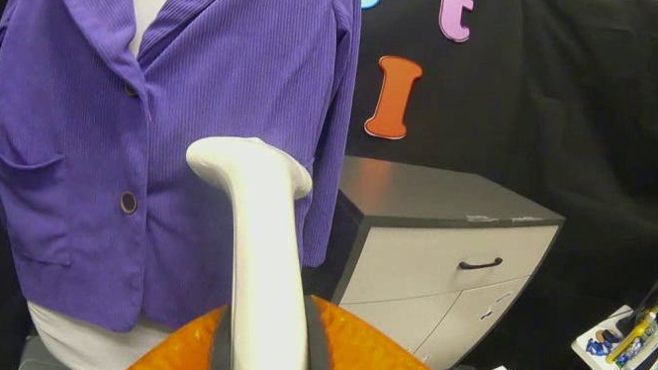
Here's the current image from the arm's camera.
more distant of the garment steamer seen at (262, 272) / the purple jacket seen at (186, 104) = purple jacket
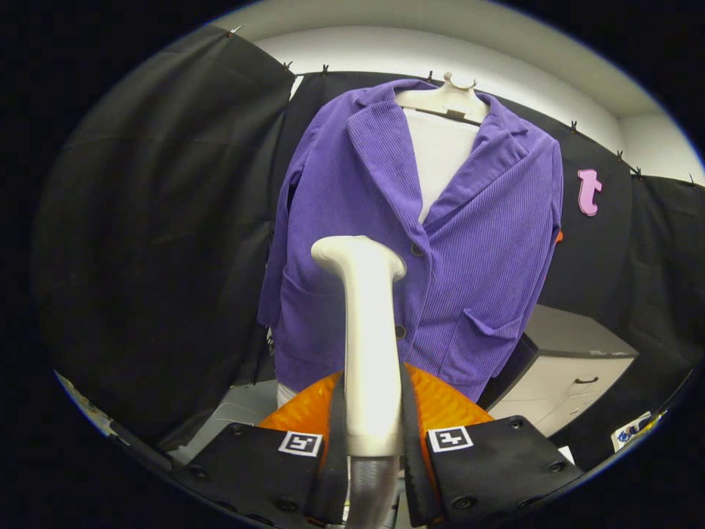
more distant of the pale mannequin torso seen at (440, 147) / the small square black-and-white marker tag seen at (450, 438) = pale mannequin torso
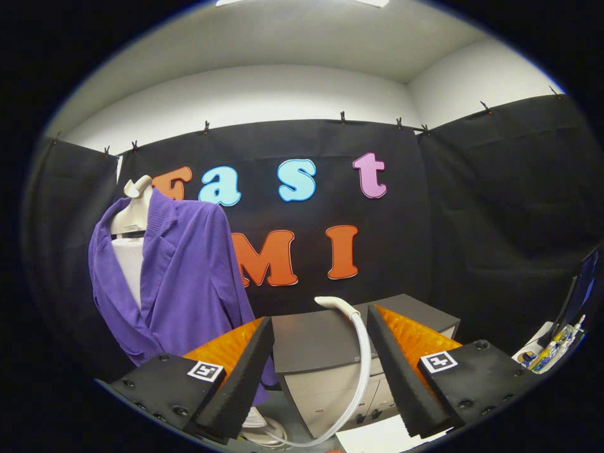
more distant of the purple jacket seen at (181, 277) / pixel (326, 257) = pixel (326, 257)
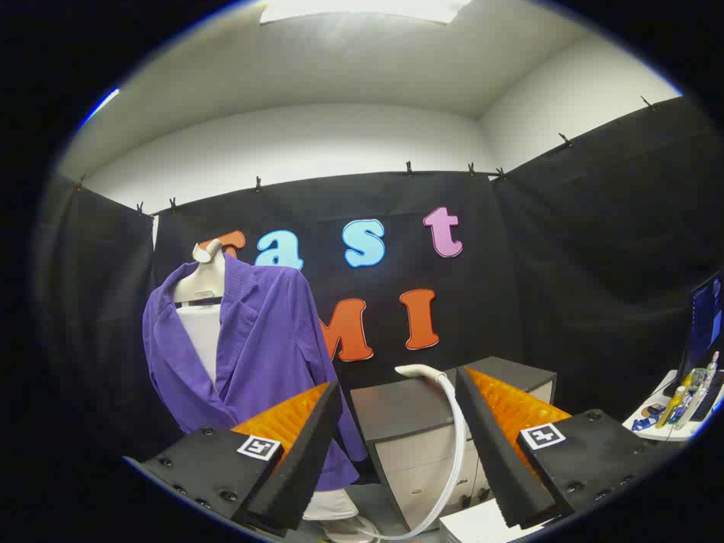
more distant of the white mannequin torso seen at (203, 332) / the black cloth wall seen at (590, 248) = black cloth wall
